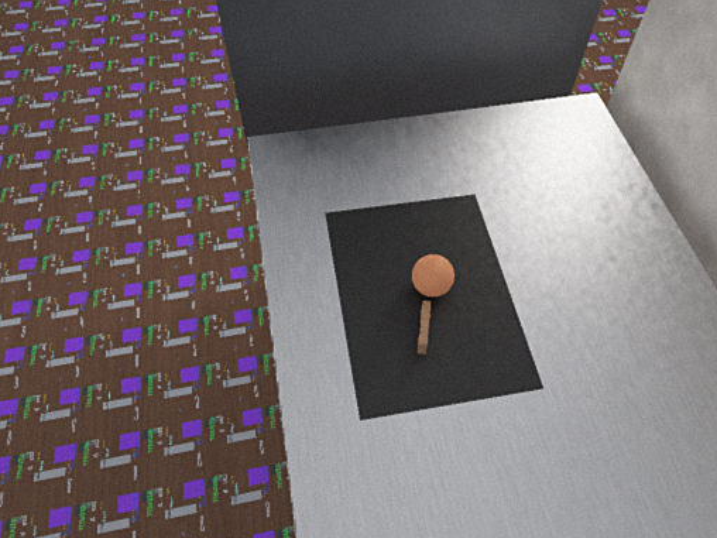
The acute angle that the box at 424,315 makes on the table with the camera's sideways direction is 82°.
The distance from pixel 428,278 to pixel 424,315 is 57 mm.
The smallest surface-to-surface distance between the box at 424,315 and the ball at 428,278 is 13 mm.
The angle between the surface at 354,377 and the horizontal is 1°.
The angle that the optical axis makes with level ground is 56°.
